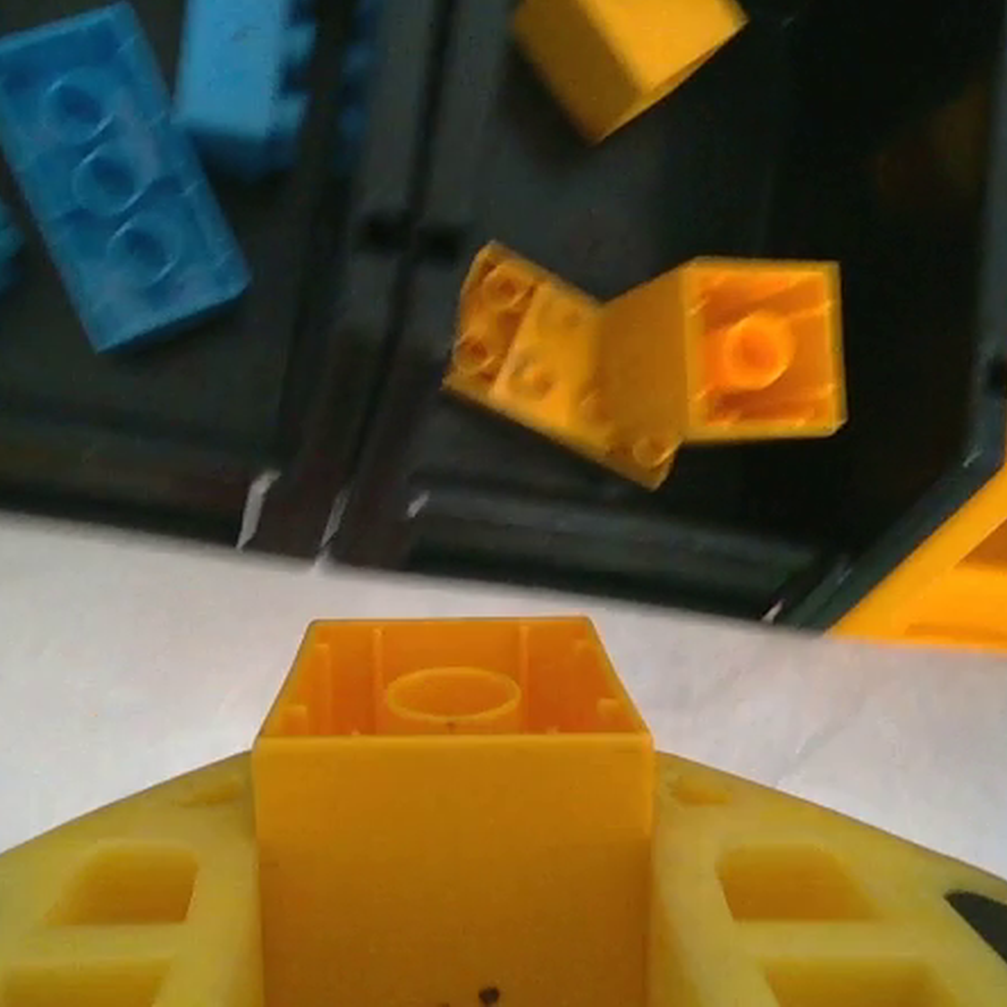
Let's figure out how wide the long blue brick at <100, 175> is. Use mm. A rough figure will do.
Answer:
34 mm.
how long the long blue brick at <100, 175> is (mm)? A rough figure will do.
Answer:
66 mm.
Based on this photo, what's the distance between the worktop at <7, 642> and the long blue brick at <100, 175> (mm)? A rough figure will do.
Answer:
104 mm.
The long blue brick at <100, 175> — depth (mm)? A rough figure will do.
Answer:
184 mm.
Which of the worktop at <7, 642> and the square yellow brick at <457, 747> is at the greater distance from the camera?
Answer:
The worktop.
